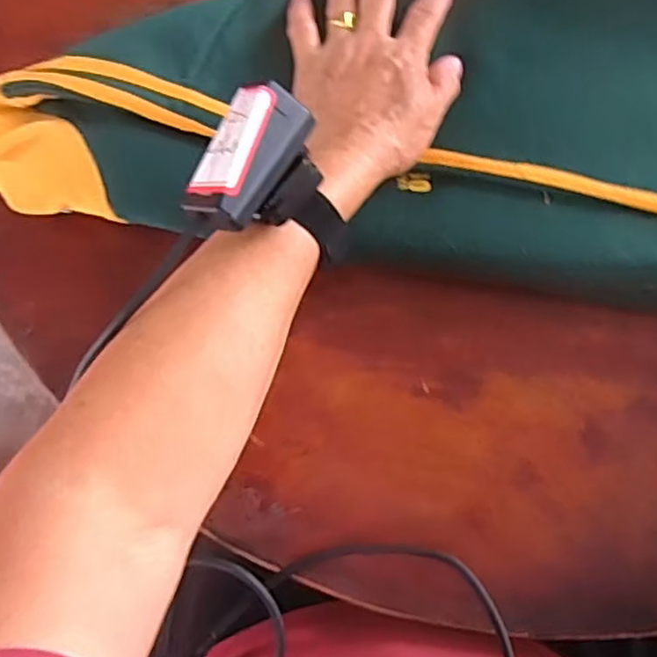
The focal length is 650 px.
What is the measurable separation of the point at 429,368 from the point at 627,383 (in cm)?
11.9

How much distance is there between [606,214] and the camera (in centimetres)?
37.0

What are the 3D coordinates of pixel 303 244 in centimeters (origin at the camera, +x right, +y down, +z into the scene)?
(-1.0, -4.2, 32.0)

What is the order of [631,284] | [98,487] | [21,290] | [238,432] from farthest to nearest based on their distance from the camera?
[21,290], [631,284], [238,432], [98,487]

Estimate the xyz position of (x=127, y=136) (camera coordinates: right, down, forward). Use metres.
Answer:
(-0.111, -0.110, 0.380)

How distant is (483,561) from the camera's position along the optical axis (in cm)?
35.5

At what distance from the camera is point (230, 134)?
11.67 inches

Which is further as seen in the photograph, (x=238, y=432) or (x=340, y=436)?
(x=340, y=436)

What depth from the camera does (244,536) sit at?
1.204 ft

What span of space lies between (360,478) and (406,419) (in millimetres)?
42

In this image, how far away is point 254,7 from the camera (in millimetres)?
397

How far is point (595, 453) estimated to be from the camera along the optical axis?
1.194ft

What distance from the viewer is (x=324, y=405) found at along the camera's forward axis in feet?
1.237

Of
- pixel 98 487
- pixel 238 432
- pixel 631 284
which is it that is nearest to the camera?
pixel 98 487

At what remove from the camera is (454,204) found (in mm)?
380

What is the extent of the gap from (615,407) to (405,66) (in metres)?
0.235

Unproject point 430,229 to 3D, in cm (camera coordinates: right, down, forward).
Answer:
(6.2, -5.9, 37.5)

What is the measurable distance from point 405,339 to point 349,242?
0.072m

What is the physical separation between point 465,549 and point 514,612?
0.041 m

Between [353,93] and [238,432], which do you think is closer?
[238,432]

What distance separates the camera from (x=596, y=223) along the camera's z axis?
1.202 ft

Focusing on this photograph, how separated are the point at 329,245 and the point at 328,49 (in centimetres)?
13.1

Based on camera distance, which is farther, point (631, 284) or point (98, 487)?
point (631, 284)
